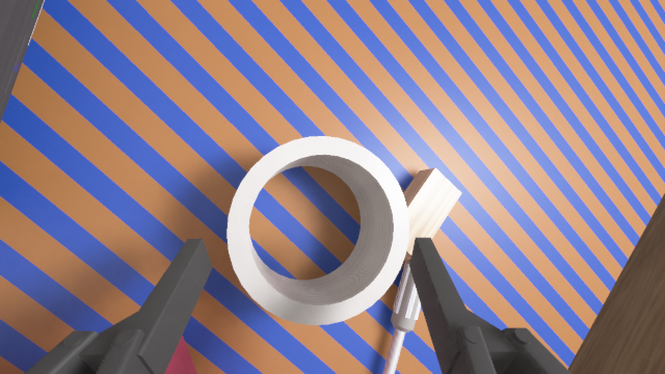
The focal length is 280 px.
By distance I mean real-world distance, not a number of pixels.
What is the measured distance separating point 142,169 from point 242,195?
0.249 ft

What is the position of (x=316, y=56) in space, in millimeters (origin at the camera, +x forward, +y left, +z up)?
(198, 11, 91)

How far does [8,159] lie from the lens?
14.8 centimetres

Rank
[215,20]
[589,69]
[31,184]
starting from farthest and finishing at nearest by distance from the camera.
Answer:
[589,69]
[215,20]
[31,184]

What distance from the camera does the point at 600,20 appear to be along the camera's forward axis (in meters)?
0.283

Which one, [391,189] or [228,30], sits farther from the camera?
[228,30]

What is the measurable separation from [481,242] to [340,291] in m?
0.137

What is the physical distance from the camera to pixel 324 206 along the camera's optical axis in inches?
7.63

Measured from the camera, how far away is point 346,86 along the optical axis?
20.3cm

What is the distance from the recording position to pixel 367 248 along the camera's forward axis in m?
0.180

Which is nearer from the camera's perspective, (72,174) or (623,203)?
(72,174)

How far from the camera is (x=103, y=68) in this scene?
0.530ft

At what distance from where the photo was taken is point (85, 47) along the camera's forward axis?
0.524ft

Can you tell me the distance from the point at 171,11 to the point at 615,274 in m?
0.426

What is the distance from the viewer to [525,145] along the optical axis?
0.247 meters

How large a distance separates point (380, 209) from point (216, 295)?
0.368 ft

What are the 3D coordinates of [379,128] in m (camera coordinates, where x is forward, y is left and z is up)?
(0.209, -0.035, 0.043)
